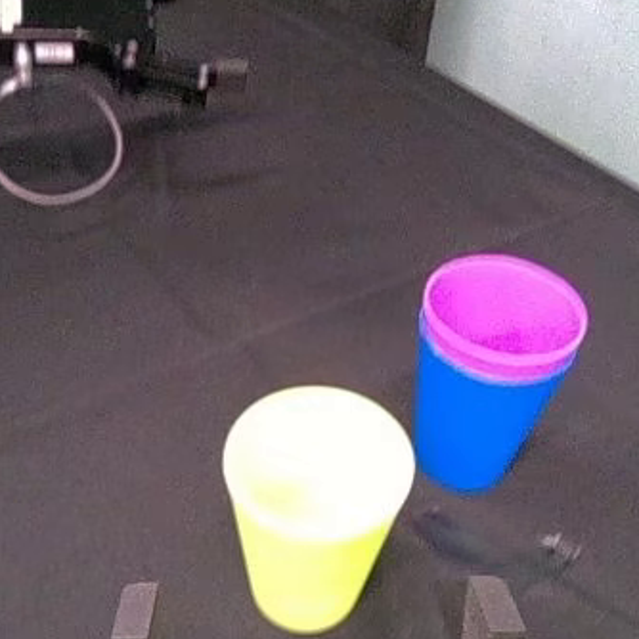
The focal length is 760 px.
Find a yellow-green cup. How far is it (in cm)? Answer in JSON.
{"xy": [320, 463], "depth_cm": 26.4}
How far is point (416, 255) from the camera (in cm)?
48.0
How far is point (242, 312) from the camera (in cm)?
43.6
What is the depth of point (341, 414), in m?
0.270
